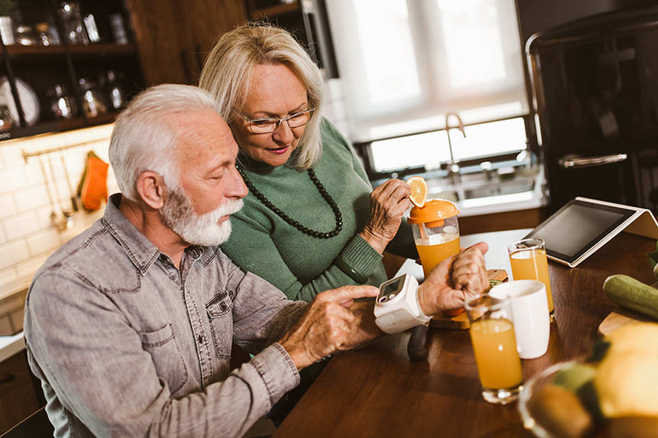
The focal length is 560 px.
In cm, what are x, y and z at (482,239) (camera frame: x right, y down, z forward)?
(51, 7, 187)

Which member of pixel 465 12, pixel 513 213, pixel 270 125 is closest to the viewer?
pixel 270 125

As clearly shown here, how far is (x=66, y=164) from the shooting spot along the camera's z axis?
10.3 feet

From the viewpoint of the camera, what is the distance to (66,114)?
3.04 m

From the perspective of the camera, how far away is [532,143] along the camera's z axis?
357 cm

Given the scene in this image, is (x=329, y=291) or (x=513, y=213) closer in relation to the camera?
(x=329, y=291)

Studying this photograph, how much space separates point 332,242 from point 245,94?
511mm

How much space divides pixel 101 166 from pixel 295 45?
6.46 feet

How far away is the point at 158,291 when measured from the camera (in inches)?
48.5

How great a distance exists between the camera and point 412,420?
90 cm

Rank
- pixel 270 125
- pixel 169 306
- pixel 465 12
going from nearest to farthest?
pixel 169 306
pixel 270 125
pixel 465 12

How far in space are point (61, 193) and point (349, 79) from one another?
2.03m

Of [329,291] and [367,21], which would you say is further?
[367,21]

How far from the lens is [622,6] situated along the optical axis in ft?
9.57

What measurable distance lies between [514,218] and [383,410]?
2.27 metres

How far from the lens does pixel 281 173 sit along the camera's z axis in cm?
174

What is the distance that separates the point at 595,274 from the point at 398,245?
0.70m

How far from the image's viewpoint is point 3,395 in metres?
2.21

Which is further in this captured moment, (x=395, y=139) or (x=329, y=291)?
(x=395, y=139)

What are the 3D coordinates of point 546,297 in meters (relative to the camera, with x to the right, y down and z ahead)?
(0.41, 0.15, 1.06)

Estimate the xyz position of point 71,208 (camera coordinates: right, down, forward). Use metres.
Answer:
(-1.45, -0.06, 3.15)

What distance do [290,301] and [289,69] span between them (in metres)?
0.67

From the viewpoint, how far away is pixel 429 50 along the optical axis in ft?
12.2
